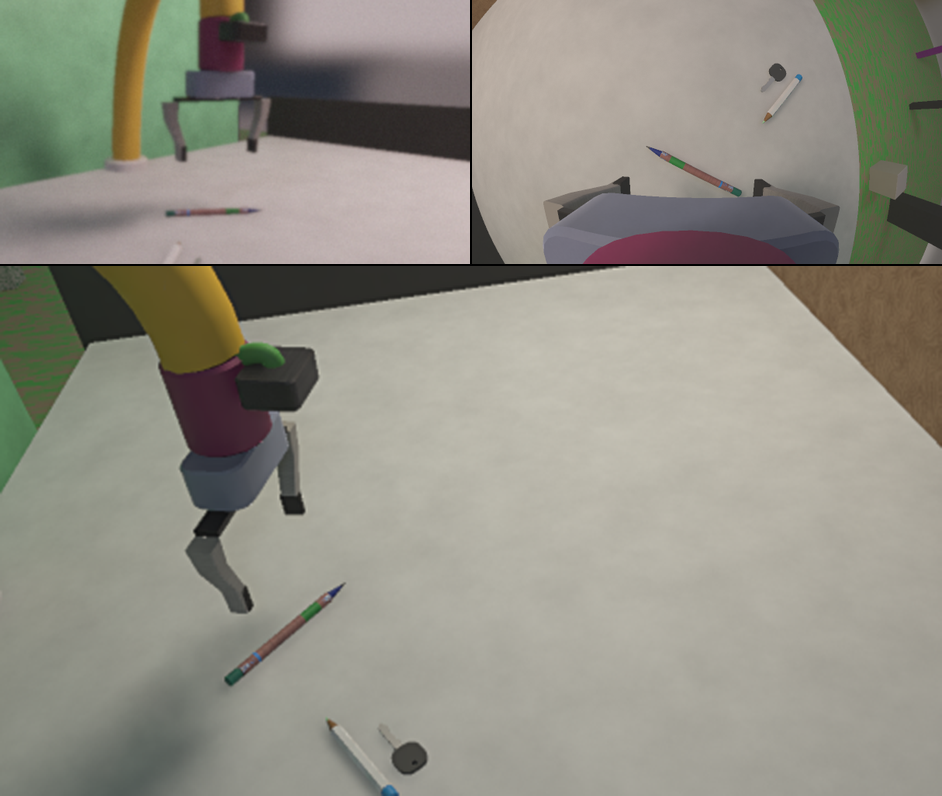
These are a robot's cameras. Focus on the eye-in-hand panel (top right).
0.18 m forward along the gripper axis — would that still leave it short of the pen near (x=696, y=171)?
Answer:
no
